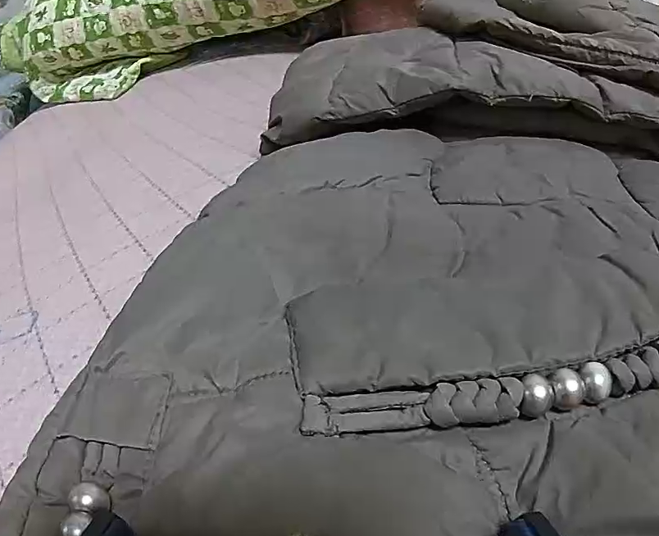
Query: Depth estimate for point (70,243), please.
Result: It's roughly 11.1 in from the lens.
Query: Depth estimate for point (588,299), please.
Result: It's roughly 5.6 in from the lens.
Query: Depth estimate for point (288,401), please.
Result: It's roughly 4.9 in from the lens.
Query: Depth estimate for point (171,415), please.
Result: It's roughly 4.9 in from the lens.
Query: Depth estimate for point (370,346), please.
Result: It's roughly 5.3 in from the lens.
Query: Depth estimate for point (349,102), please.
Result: It's roughly 10.6 in from the lens.
